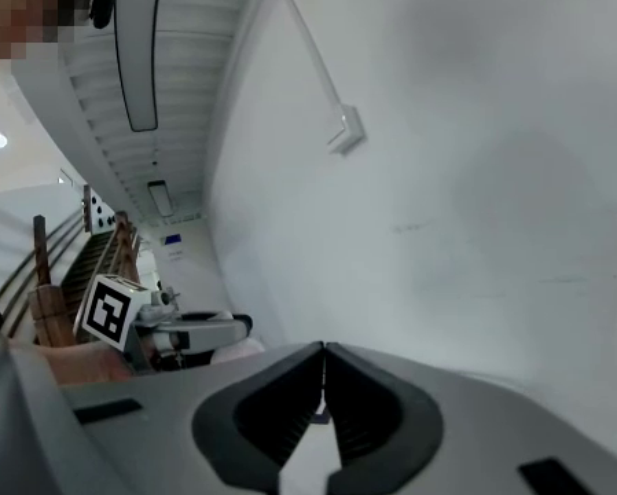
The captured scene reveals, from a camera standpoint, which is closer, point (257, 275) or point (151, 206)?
point (257, 275)

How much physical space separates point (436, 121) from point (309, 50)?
467mm

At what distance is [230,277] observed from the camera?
7.585ft

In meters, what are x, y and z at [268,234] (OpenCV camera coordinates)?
(-0.198, -0.064, 1.024)

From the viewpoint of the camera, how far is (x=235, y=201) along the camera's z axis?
4.650 ft

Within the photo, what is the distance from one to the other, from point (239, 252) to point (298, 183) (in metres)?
1.115

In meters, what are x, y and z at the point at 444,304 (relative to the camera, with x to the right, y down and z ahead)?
(0.265, 0.115, 0.353)

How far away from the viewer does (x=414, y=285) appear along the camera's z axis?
40.5 cm

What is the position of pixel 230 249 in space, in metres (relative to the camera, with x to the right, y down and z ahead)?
(-0.745, 0.023, 1.934)

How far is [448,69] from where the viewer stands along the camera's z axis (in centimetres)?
22.8

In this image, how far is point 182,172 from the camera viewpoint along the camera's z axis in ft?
8.097

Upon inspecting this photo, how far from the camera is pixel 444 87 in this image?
24.6 centimetres

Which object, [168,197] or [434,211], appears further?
[168,197]

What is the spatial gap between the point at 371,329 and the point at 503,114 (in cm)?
56.7

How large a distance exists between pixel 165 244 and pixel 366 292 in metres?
2.880

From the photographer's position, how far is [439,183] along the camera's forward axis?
1.018 feet

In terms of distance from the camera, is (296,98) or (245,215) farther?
(245,215)

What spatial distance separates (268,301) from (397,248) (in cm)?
106.5

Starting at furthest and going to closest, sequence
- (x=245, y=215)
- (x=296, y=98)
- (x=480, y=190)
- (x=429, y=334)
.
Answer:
(x=245, y=215) > (x=296, y=98) > (x=429, y=334) > (x=480, y=190)

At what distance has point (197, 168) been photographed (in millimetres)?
2508

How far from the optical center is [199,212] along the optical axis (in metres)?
3.468

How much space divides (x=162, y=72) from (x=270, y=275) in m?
1.613

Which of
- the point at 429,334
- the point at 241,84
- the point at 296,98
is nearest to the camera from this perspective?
the point at 429,334
